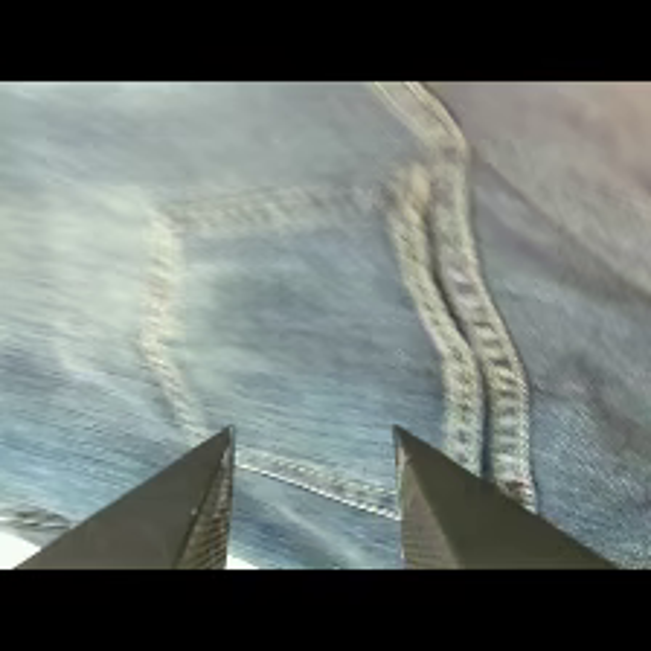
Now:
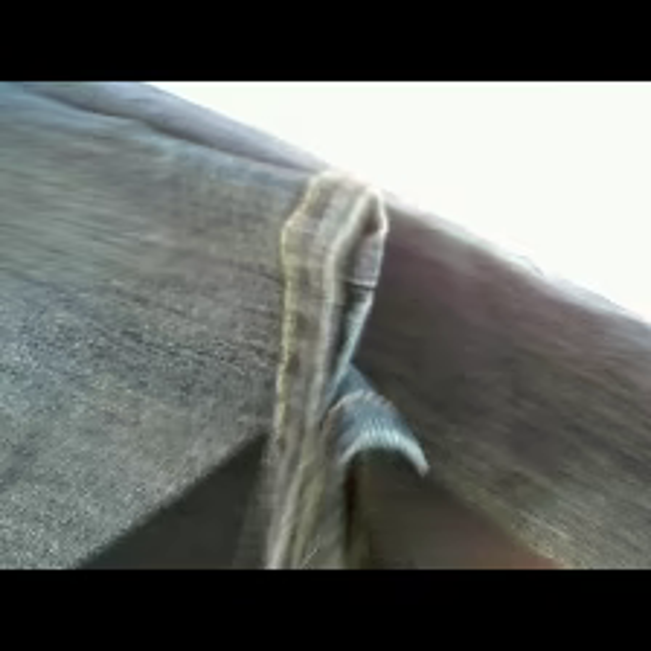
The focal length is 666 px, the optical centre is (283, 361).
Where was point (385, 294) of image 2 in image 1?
out of view
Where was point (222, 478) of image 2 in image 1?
on the gripper
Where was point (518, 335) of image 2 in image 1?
out of view
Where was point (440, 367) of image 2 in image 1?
out of view
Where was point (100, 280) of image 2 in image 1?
out of view
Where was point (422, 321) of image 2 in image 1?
out of view
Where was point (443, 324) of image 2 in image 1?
out of view
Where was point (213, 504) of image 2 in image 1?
on the gripper
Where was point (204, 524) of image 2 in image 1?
on the gripper
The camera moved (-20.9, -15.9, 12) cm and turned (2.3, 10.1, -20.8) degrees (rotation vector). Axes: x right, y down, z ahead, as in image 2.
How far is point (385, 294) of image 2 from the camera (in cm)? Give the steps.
In image 1: out of view, so can't triangulate
Estimated depth ≈ 17.7 cm
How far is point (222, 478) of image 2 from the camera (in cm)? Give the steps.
In image 1: it moves with the camera, so can't triangulate
Estimated depth ≈ 13.2 cm
